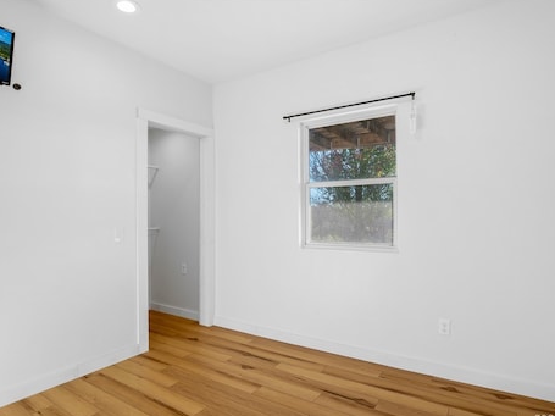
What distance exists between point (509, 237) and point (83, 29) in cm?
342

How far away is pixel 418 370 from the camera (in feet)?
8.21

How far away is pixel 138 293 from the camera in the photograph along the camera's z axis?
2.97m

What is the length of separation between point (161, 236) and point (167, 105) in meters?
1.75

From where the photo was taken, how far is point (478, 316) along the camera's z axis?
2.30 meters

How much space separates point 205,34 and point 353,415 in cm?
288

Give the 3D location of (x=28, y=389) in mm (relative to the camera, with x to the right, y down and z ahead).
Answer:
(-1607, 1178, 2253)

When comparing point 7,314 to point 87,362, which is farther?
point 87,362

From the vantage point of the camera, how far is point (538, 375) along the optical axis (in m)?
2.09

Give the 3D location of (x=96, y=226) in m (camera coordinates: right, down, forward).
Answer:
(-1.39, 0.14, 2.68)

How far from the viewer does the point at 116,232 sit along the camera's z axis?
111 inches

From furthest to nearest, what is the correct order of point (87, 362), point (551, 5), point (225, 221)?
1. point (225, 221)
2. point (87, 362)
3. point (551, 5)

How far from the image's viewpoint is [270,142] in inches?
131

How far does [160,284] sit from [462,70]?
3.89m

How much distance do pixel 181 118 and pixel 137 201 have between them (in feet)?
3.15

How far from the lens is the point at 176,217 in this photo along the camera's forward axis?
4.16 meters

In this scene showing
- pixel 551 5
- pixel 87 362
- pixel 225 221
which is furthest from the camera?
pixel 225 221

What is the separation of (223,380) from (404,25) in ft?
9.70

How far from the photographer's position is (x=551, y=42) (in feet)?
6.86

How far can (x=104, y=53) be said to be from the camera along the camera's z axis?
2.79 m

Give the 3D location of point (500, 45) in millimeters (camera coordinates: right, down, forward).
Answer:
(1511, -1096, 2256)

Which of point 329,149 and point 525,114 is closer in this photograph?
point 525,114

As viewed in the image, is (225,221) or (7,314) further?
(225,221)
